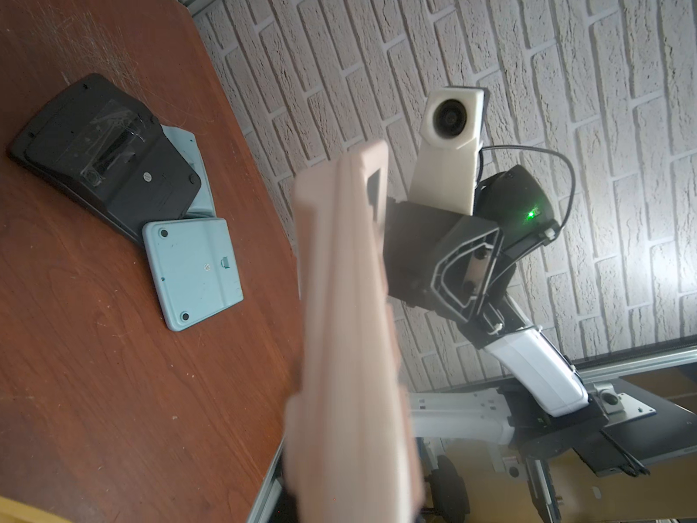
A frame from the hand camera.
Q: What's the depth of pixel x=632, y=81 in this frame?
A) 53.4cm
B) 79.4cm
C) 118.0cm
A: A
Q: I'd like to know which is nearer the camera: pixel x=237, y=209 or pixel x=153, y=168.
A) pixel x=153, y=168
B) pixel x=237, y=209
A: A
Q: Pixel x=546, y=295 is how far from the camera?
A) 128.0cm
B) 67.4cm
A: B
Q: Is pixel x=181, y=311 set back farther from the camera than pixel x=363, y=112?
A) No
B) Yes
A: A
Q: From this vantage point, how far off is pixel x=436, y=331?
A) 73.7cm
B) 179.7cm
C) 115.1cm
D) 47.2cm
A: A
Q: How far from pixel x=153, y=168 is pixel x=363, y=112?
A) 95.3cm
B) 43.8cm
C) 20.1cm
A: B
